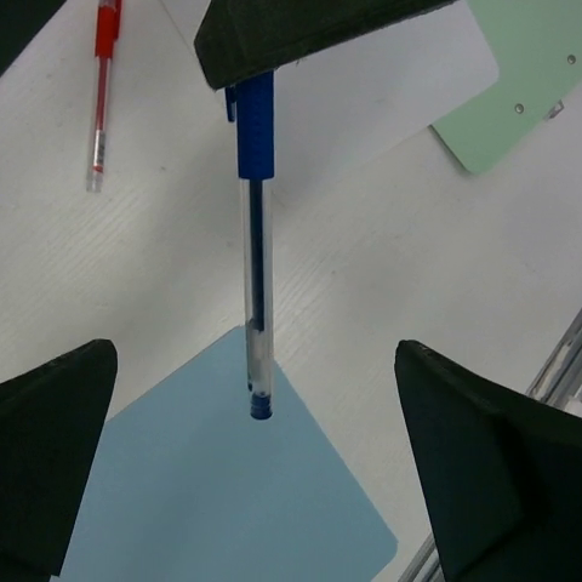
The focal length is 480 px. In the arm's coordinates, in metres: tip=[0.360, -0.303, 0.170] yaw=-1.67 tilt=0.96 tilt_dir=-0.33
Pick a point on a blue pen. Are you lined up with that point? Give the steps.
Blue pen: at (251, 96)
Where the gripper would land if lowered vertically: (248, 347)
Gap right in the image ≈ -0.009 m
Gap up in the image ≈ 0.066 m
Image right, in the arm's axes = (cos(yaw), sin(yaw)) = (cos(-1.67), sin(-1.67)) = (-0.099, -0.995)
Image up, in the arm's axes = (-sin(yaw), cos(yaw)) = (0.995, -0.099)
Move = gap right · image right + gap up · image up = -0.009 · (-0.099, -0.995) + 0.066 · (0.995, -0.099) = (0.067, 0.002) m
Goal = tip + move = (0.360, -0.303) + (0.067, 0.002) = (0.427, -0.301) m
Distance to move = √(0.067² + 0.002²) = 0.067 m
Lined up (within 0.02 m)? 0.067 ≥ 0.02, so no
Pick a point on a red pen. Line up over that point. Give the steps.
Red pen: at (108, 33)
Where the gripper would land if lowered vertically: (248, 347)
Gap right in the image ≈ -0.048 m
Gap up in the image ≈ 0.183 m
Image right, in the arm's axes = (cos(yaw), sin(yaw)) = (cos(-1.67), sin(-1.67)) = (-0.099, -0.995)
Image up, in the arm's axes = (-sin(yaw), cos(yaw)) = (0.995, -0.099)
Move = gap right · image right + gap up · image up = -0.048 · (-0.099, -0.995) + 0.183 · (0.995, -0.099) = (0.187, 0.030) m
Goal = tip + move = (0.360, -0.303) + (0.187, 0.030) = (0.547, -0.273) m
Distance to move = √(0.187² + 0.030²) = 0.189 m
Lined up to begin with (within 0.02 m)? 0.189 ≥ 0.02, so no
